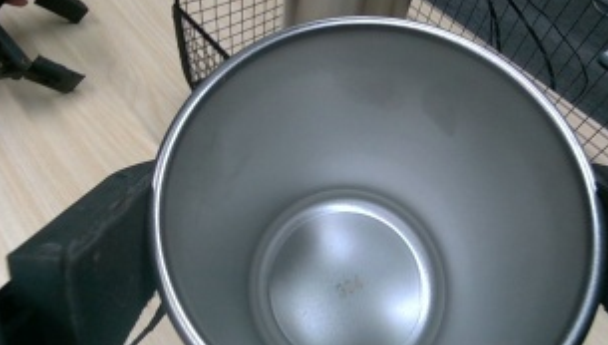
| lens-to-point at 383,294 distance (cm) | 11.5 |
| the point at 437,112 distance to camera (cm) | 10.4 |
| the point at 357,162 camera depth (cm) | 12.1 |
